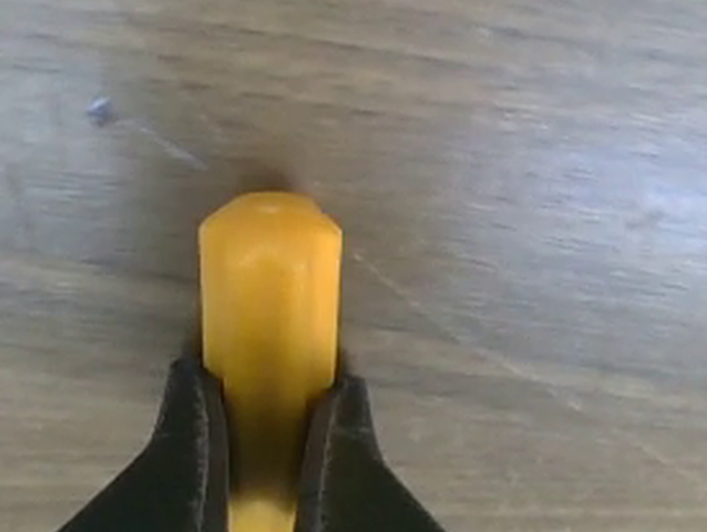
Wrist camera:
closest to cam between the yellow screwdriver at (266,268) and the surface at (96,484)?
The yellow screwdriver at (266,268).
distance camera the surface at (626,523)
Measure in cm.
Around 16.9 centimetres.
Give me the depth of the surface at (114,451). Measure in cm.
Around 15.5 centimetres.
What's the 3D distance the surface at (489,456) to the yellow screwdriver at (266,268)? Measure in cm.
Around 5.6 centimetres.
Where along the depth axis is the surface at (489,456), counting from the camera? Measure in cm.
Around 16.0 centimetres.
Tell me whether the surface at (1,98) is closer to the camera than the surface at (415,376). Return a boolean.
True
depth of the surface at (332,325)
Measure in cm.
Around 13.3 centimetres.
